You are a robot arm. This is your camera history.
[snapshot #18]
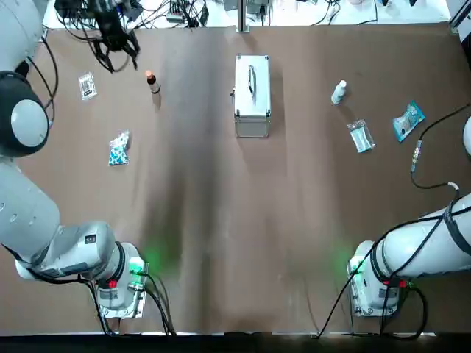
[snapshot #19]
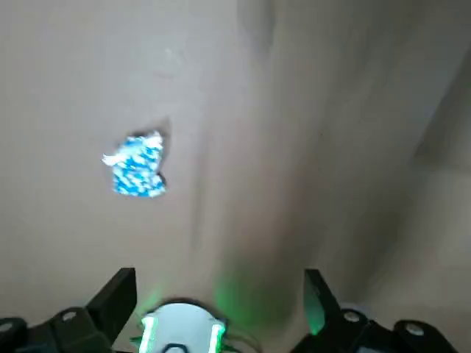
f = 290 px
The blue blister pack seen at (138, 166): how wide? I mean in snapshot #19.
9 cm
